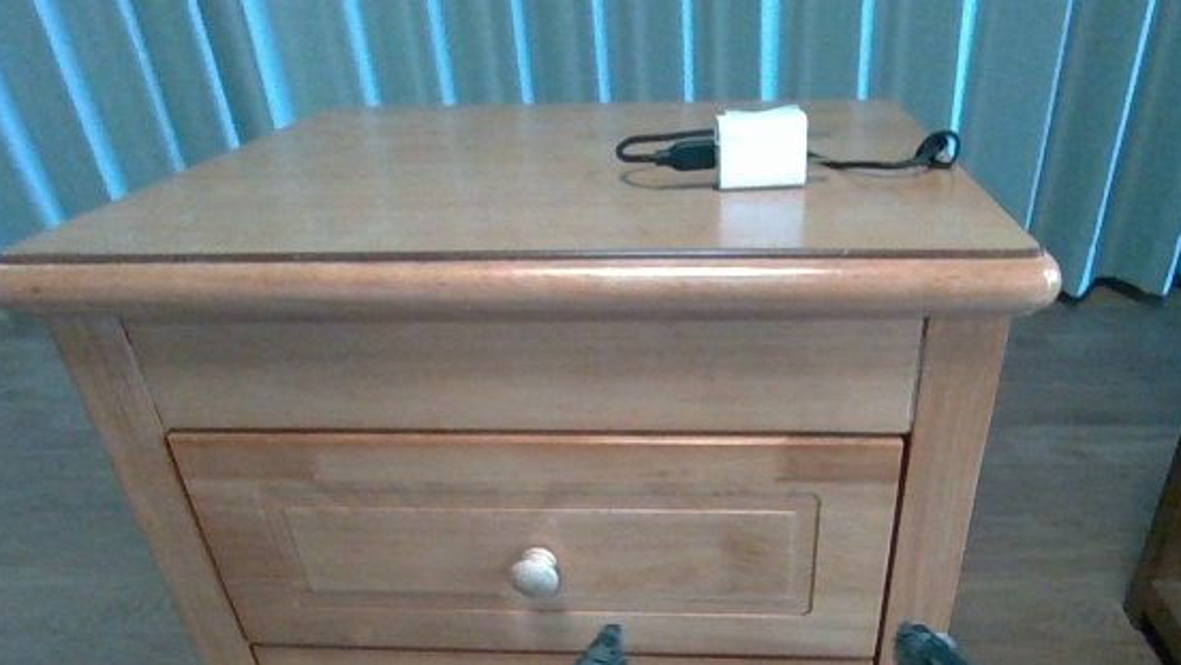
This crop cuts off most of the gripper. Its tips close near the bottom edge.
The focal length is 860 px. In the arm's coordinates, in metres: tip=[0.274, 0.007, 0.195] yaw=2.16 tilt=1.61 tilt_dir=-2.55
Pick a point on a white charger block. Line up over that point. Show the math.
White charger block: pixel (760, 146)
Where the gripper would land: below the picture
Error right in the picture ≈ 0.034 m
Error up in the picture ≈ 0.386 m
Picture right, in the arm's axes = (cos(yaw), sin(yaw)) = (cos(2.16), sin(2.16)) = (-0.556, 0.831)
Picture up, in the arm's axes = (-sin(yaw), cos(yaw)) = (-0.831, -0.556)
Move = error right * picture right + error up * picture up = 0.034 * (-0.556, 0.831) + 0.386 * (-0.831, -0.556) = (-0.340, -0.186) m
New position = tip + move = (0.274, 0.007) + (-0.340, -0.186) = (-0.066, -0.179) m
Length of the move = sqrt((-0.340)^2 + (-0.186)^2) = 0.388 m
Lined up already (within 0.02 m)? 0.388 >= 0.02, so no
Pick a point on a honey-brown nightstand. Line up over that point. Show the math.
Honey-brown nightstand: pixel (529, 285)
Where the gripper would land: below the picture
Error right in the picture ≈ -0.073 m
Error up in the picture ≈ 0.276 m
Picture right, in the arm's axes = (cos(yaw), sin(yaw)) = (cos(2.16), sin(2.16)) = (-0.556, 0.831)
Picture up, in the arm's axes = (-sin(yaw), cos(yaw)) = (-0.831, -0.556)
Move = error right * picture right + error up * picture up = -0.073 * (-0.556, 0.831) + 0.276 * (-0.831, -0.556) = (-0.189, -0.214) m
New position = tip + move = (0.274, 0.007) + (-0.189, -0.214) = (0.085, -0.207) m
Length of the move = sqrt((-0.189)^2 + (-0.214)^2) = 0.286 m
Lined up already (within 0.02 m)? 0.286 >= 0.02, so no
